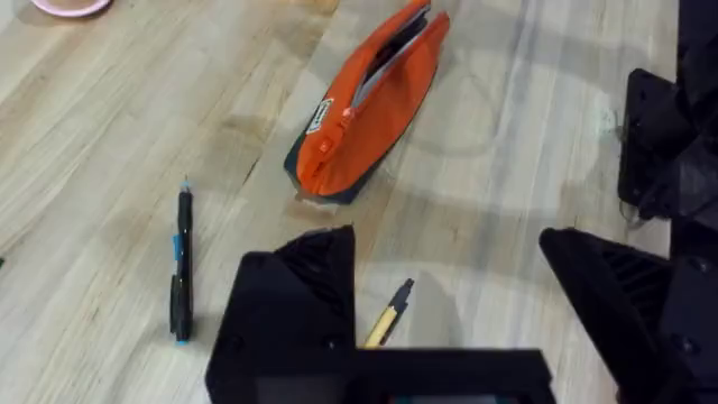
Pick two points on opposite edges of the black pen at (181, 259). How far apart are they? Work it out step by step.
Physical size: about 13.5 cm
Edges: (181, 186), (181, 342)
Apparent size = 342 - 186 = 156 px
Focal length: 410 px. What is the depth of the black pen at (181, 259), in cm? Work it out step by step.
Distance = focal length * physical size / apparent size = 410 * 13.5 / 156 = 35.5 cm
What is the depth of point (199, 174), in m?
0.383
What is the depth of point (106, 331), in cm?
32.3
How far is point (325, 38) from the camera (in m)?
0.467
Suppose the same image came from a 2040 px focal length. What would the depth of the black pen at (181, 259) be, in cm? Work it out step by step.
Distance = focal length * physical size / apparent size = 2040 * 13.5 / 156 = 176.5 cm
